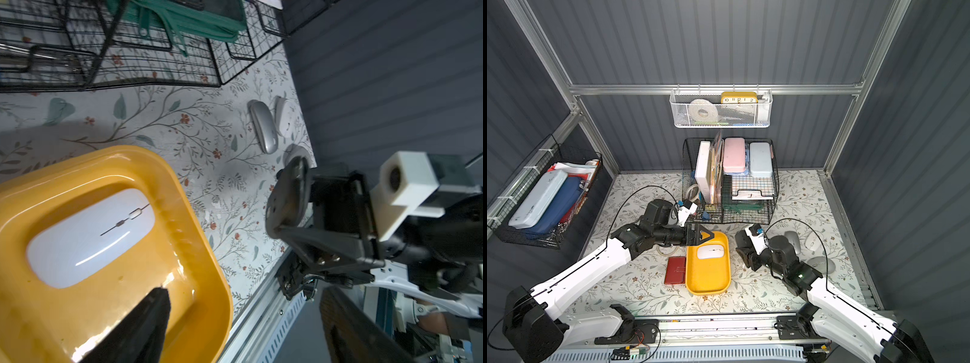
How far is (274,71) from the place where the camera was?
51.8 cm

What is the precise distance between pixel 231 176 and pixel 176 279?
17.9cm

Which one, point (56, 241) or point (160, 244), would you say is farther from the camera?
point (160, 244)

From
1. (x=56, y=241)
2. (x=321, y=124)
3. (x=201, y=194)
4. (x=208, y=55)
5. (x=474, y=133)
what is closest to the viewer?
(x=56, y=241)

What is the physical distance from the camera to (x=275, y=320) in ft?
1.331

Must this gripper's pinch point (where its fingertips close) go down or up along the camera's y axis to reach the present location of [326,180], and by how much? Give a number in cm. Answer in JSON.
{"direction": "up", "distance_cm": 5.1}

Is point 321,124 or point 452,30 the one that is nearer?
point 452,30

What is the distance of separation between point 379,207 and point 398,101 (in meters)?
0.471

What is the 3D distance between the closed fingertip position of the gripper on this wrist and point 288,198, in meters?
0.103

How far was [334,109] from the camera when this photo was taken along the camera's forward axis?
611 millimetres

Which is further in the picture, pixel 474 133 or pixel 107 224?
pixel 474 133

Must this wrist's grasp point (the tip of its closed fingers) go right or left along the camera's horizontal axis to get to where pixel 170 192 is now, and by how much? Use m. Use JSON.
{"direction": "left", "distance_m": 0.081}

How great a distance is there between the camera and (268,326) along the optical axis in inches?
15.35

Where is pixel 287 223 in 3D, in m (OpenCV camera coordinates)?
(0.043, 0.037, 0.190)

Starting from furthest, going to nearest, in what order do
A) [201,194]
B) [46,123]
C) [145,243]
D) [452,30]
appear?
[452,30] → [201,194] → [145,243] → [46,123]

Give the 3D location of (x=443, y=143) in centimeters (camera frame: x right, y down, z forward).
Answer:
(49.0, -8.6, 49.1)

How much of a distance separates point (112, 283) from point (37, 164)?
133mm

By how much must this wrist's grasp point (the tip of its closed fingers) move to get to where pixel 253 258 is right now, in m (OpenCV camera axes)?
(0.022, 0.085, 0.290)

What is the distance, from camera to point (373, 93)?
1.780 feet

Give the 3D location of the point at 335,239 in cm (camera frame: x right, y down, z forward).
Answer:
(8.5, 5.0, 18.5)

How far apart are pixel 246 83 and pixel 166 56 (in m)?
0.181

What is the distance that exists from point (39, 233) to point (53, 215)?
21 mm

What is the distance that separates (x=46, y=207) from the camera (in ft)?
0.626

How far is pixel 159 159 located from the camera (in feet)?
0.694

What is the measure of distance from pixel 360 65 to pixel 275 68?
0.231 meters

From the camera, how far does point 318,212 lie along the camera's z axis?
24.7 cm

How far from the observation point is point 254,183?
1.346ft
